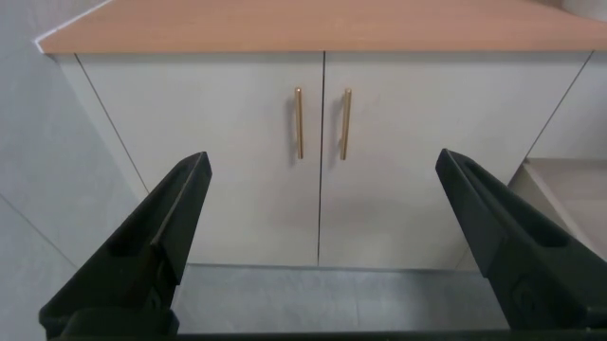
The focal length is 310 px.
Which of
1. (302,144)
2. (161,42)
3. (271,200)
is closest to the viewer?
(161,42)

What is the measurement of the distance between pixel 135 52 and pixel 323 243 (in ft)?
1.982

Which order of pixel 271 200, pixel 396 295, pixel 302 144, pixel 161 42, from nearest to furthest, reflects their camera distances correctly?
pixel 161 42
pixel 302 144
pixel 271 200
pixel 396 295

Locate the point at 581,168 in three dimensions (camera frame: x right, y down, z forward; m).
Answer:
(0.551, -0.012, 0.602)

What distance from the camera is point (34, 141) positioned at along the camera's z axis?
465 millimetres

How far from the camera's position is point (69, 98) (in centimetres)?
52.2

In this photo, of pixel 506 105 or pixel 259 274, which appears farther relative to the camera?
pixel 259 274

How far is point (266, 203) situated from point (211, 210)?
0.141 m

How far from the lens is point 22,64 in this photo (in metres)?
0.444

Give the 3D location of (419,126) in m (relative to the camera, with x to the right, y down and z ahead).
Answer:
(0.207, -0.084, 0.546)

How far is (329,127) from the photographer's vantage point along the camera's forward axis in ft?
1.826

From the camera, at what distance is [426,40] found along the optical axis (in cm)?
43.3

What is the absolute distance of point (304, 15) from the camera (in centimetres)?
53.8

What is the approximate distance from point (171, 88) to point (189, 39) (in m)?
0.098

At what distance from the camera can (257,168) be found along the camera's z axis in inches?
25.09

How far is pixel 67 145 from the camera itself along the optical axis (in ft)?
1.721

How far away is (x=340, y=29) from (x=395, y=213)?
0.431m

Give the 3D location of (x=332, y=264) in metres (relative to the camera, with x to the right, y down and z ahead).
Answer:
(0.088, 0.264, 0.903)

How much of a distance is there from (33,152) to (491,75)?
706mm

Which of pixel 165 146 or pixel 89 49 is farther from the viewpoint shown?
pixel 165 146

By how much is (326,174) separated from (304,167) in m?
0.049

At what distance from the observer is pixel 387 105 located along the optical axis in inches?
20.42

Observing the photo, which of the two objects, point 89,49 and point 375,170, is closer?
point 89,49
